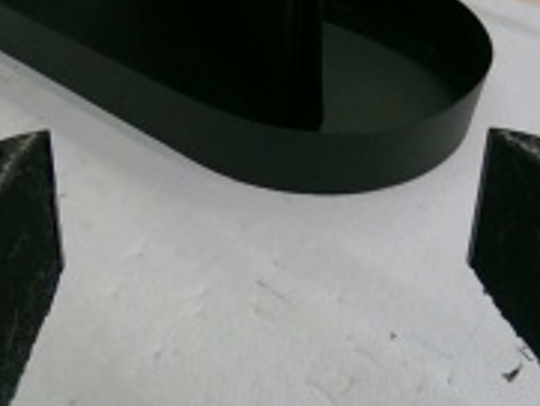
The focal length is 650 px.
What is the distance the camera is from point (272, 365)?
0.636ft

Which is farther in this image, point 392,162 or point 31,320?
point 392,162

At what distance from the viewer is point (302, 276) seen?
0.220m

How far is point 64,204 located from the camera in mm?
237

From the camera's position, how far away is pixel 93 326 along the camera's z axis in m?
0.198

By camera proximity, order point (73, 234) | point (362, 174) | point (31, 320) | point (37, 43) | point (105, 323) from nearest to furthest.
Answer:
point (31, 320) → point (105, 323) → point (73, 234) → point (362, 174) → point (37, 43)

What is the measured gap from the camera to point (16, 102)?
0.281 metres

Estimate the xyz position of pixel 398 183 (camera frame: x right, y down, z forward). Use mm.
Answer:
(50, -8, 259)

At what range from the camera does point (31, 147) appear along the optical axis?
0.097m

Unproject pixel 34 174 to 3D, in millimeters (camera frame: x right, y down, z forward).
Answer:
(-36, -4, 96)

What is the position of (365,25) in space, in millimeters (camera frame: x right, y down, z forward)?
(50, -94, 348)

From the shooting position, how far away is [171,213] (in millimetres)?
238

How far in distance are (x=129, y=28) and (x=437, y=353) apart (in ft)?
0.751

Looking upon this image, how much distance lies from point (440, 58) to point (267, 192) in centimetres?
13.2

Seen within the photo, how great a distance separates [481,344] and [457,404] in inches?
0.95

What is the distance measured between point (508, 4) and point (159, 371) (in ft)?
1.011

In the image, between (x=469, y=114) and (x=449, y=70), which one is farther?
(x=449, y=70)

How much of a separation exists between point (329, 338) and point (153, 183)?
0.093 m

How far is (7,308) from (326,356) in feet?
0.423

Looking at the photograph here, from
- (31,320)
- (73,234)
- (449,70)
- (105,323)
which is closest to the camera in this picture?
(31,320)

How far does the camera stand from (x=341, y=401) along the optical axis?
0.187 metres

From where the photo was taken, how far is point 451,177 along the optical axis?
0.871 ft

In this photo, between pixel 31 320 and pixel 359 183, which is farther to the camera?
pixel 359 183
